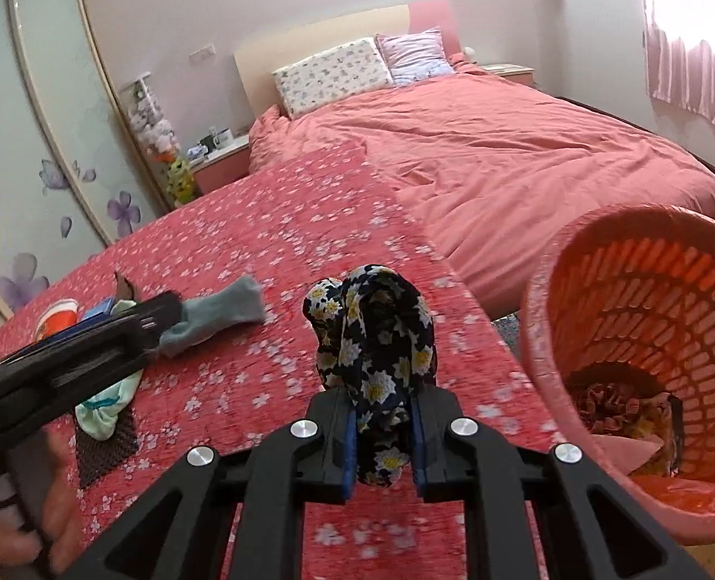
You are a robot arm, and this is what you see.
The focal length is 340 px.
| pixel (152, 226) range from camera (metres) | 0.46 |
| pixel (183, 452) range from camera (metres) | 0.17 |
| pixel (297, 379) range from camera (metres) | 0.19 |
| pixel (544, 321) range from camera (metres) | 0.18 |
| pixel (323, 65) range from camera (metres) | 1.69 |
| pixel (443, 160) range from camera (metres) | 0.89 |
